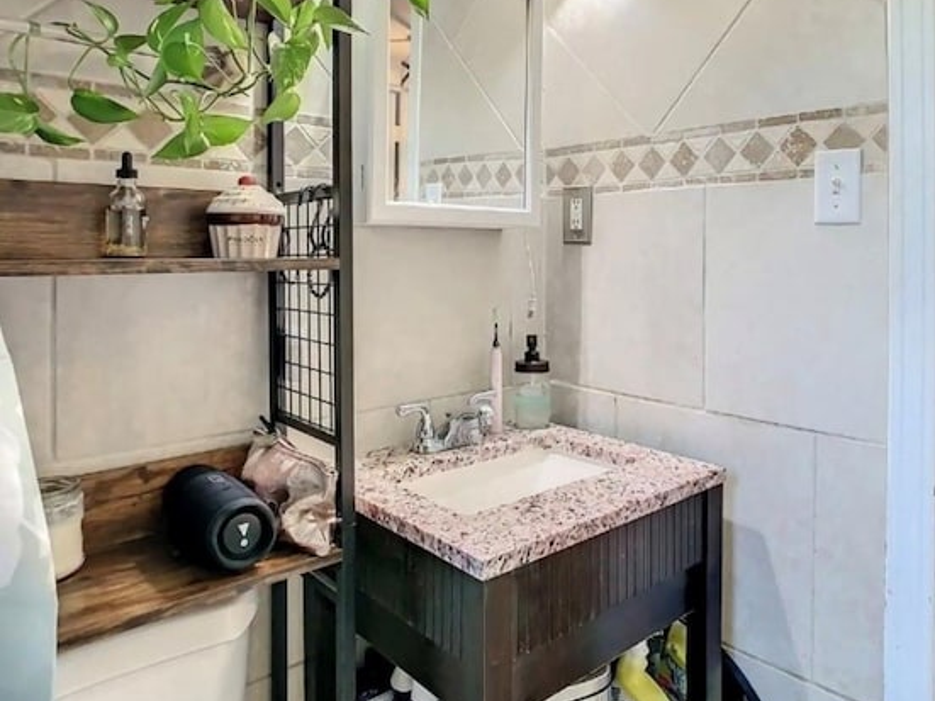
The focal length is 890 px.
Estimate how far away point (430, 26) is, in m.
1.483
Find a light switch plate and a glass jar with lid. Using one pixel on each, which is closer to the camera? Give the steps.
Light switch plate: pixel (839, 185), depth: about 133.8 cm
Glass jar with lid: pixel (63, 521), depth: about 101.9 cm
Comparison: 101.9 < 133.8
Closer: glass jar with lid
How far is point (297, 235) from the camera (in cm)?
131.6
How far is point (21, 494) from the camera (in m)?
0.792
